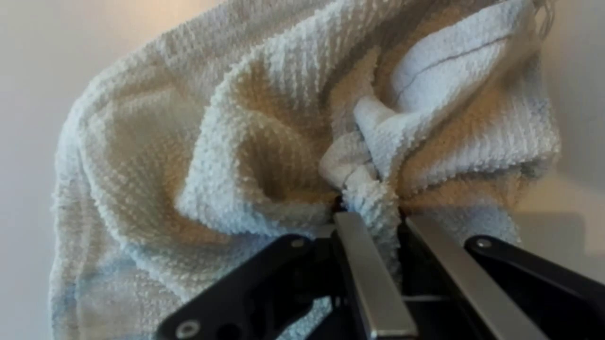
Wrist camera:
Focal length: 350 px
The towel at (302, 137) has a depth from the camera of 145 mm.
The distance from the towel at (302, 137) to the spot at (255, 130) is 23 mm.
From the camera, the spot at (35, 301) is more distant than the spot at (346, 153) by 39 mm.
